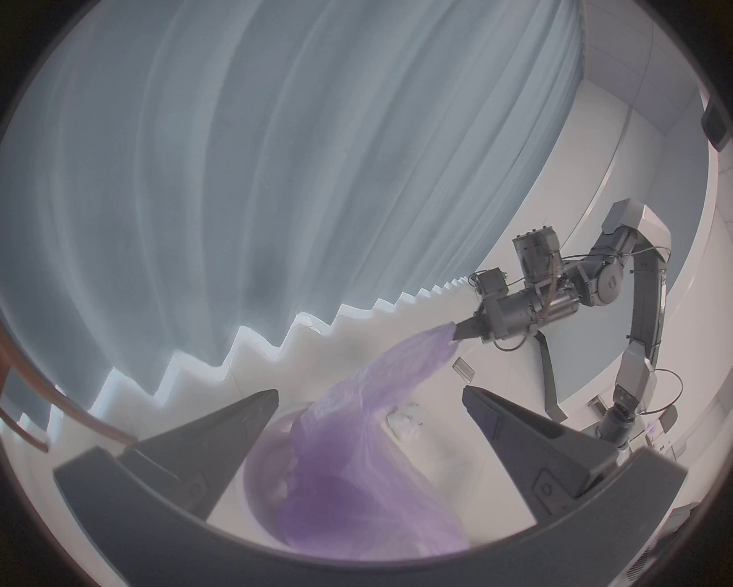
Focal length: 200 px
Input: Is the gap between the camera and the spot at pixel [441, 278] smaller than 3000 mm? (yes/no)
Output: Yes
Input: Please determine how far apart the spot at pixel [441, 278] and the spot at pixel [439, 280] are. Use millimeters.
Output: 22 mm
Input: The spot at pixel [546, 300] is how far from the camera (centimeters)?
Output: 18.9 cm
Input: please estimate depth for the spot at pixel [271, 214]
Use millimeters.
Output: 385 mm
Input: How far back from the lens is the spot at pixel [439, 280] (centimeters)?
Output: 126.2 cm
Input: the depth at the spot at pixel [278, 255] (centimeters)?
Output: 44.2 cm
